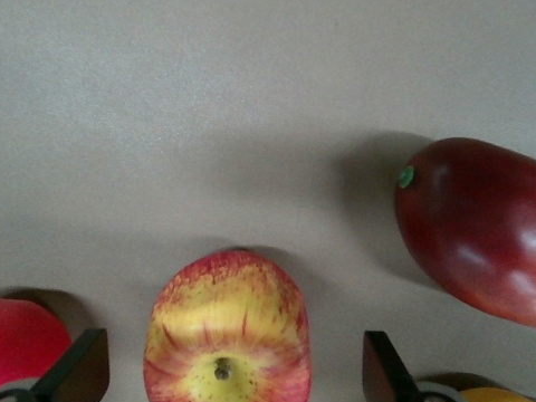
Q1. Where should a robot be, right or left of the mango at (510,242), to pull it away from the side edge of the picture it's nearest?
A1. left

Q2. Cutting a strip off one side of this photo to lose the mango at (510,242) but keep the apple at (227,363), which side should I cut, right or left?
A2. right

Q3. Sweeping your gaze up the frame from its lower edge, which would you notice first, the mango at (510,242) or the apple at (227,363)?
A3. the apple

